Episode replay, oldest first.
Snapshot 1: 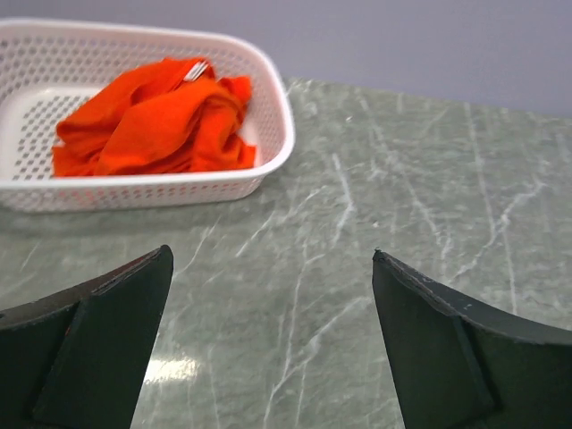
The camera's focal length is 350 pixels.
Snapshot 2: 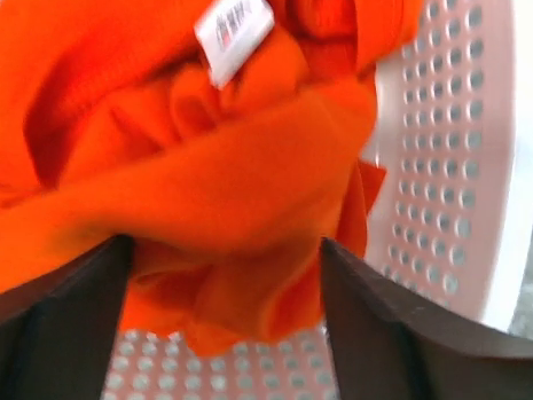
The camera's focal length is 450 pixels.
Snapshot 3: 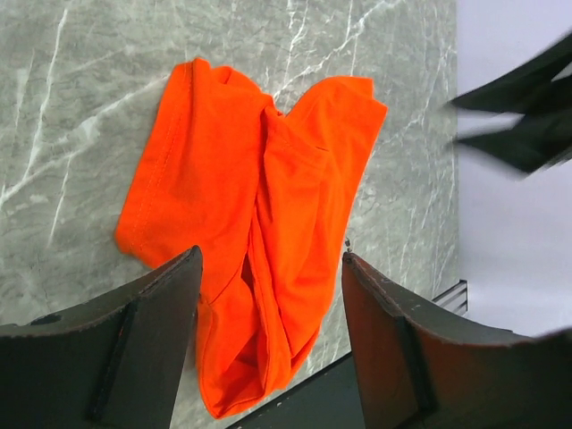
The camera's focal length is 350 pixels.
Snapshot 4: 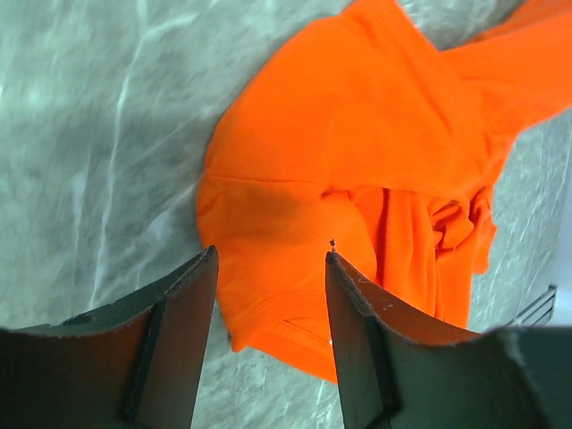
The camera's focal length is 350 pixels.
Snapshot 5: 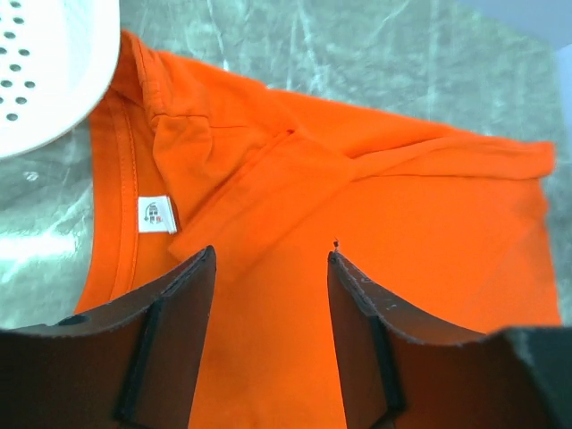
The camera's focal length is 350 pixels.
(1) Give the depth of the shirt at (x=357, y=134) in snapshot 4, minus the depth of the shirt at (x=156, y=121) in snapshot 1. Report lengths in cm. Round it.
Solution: -11 centimeters
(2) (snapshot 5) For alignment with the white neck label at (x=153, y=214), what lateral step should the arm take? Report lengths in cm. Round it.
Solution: 9 centimeters left
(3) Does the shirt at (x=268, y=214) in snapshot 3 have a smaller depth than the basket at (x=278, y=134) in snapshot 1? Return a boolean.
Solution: True
